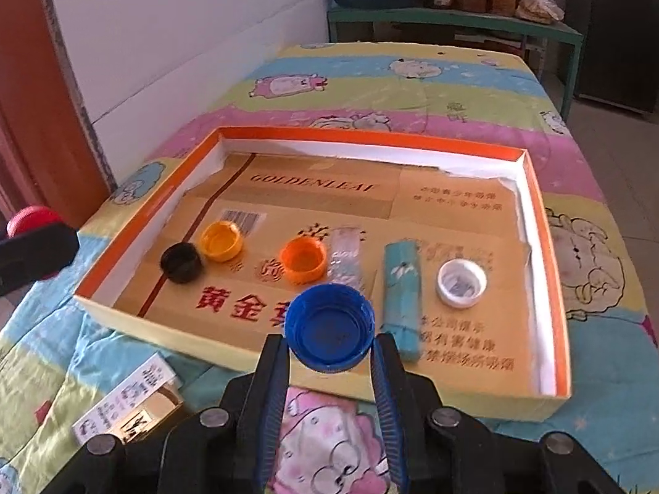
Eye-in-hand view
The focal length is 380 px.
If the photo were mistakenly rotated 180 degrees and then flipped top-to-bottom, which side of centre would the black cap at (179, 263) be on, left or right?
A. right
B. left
A
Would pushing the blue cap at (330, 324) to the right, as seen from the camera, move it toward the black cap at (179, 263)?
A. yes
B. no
B
